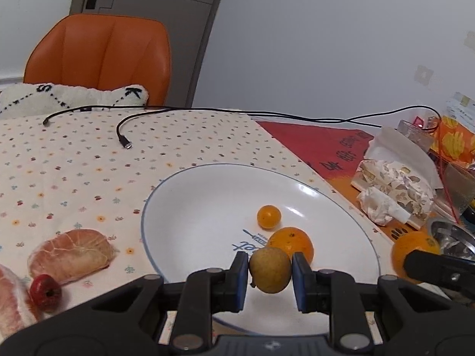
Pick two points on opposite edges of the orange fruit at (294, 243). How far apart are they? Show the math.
True size ≈ 3.8 cm
Endpoints: (274, 232), (313, 254)
Size in pixels = sqrt((313 - 274)^2 + (254 - 232)^2) = 45 px
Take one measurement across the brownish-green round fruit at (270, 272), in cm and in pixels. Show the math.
True size ≈ 2.4 cm
Endpoints: (270, 247), (270, 293)
Size in pixels = 293 - 247 = 46 px
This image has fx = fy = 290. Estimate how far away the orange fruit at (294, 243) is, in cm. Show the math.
Distance from the camera = focal length * true size / size in pixels = 290 * 3.8 / 45 = 24.5 cm
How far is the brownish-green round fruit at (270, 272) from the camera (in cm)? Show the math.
Distance from the camera = focal length * true size / size in pixels = 290 * 2.4 / 46 = 15.1 cm
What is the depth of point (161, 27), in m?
0.71
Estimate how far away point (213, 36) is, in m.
1.55
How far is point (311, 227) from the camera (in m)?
0.30
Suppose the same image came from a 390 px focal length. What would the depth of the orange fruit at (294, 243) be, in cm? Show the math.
Distance from the camera = focal length * true size / size in pixels = 390 * 3.8 / 45 = 32.9 cm
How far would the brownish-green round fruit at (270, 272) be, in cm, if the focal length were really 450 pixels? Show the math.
Distance from the camera = focal length * true size / size in pixels = 450 * 2.4 / 46 = 23.5 cm
